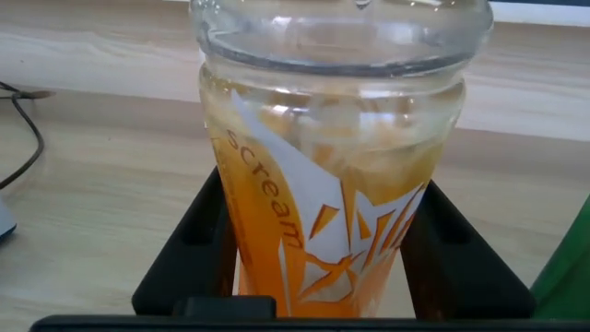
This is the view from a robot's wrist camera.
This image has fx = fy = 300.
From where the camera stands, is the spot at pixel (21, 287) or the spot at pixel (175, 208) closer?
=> the spot at pixel (21, 287)
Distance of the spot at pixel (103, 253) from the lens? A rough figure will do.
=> about 0.22 m
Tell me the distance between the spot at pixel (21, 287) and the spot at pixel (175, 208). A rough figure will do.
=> about 0.11 m
